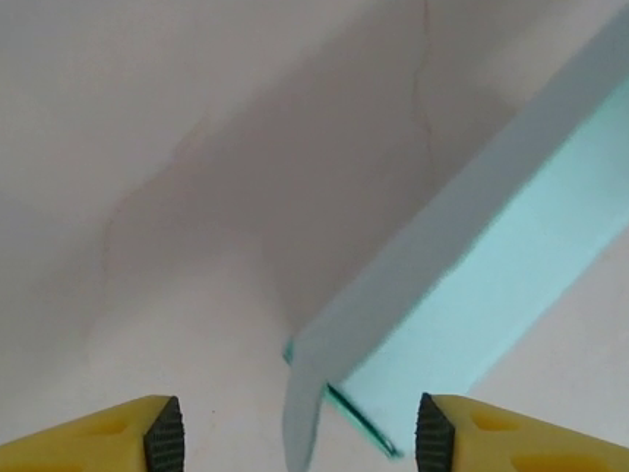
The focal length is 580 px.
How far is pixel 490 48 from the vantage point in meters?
0.282

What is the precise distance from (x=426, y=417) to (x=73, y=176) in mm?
234

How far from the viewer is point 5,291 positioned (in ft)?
0.867

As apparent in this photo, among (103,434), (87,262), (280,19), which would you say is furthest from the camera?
(280,19)

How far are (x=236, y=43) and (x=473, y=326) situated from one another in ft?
0.638

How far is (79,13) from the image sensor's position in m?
0.289

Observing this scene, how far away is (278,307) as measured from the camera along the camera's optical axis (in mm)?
261

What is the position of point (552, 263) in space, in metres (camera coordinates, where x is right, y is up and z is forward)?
(0.064, -0.007, 0.159)

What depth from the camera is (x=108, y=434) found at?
3.03 inches

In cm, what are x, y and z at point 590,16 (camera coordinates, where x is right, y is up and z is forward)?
(13.7, 10.9, 28.5)

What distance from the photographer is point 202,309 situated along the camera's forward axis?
0.262 meters

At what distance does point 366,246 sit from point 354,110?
67 millimetres

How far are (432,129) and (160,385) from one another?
0.566ft

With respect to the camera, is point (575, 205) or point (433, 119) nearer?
point (575, 205)

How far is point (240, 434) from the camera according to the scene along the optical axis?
0.252 m

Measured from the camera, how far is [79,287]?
0.264 m

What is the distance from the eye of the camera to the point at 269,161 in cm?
27.4

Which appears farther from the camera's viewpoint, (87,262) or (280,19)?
(280,19)

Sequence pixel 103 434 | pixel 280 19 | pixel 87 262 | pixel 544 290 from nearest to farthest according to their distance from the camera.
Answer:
pixel 103 434 < pixel 544 290 < pixel 87 262 < pixel 280 19

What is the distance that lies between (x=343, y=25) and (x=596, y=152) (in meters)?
0.163

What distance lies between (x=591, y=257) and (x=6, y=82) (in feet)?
0.906

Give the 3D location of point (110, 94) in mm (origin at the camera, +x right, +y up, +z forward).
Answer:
(-102, 71, 281)

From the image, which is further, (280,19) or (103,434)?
(280,19)
